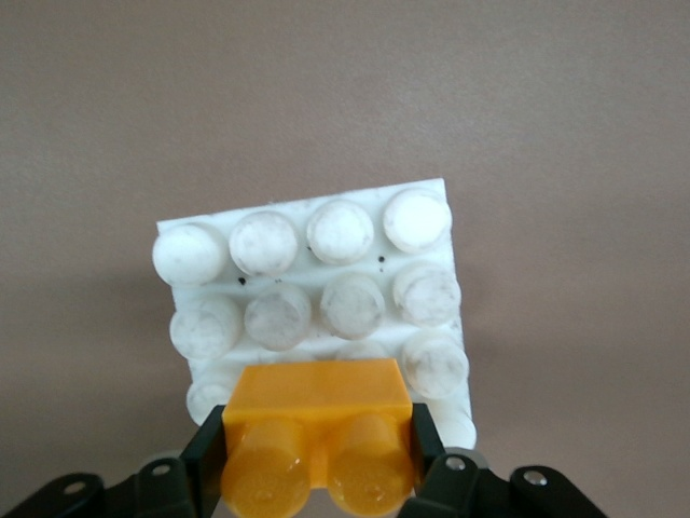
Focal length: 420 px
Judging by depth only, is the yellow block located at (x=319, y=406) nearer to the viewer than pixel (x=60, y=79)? Yes
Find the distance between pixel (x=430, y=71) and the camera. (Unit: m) 0.179 m
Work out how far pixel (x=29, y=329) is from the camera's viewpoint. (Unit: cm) 19.3 cm
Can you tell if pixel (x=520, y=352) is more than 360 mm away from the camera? No
